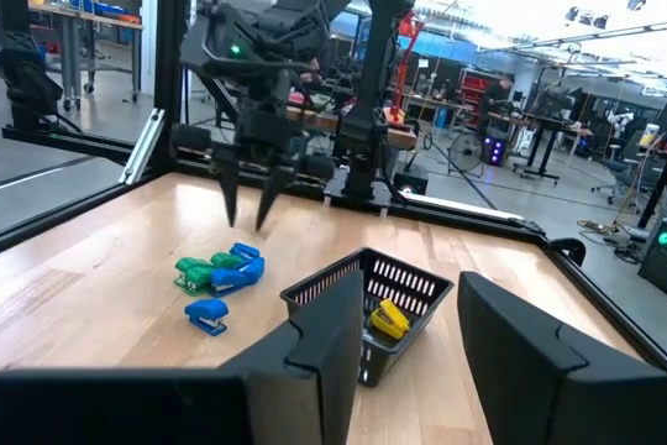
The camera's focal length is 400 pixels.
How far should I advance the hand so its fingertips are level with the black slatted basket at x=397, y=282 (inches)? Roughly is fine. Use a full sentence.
In the pointing direction, the distance still to close between the jaws and the black slatted basket is 12 in.
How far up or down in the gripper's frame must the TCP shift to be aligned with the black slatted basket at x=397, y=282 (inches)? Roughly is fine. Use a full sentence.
The up/down offset of the black slatted basket at x=397, y=282 from the tool axis, in gripper coordinates, is 7 in down.
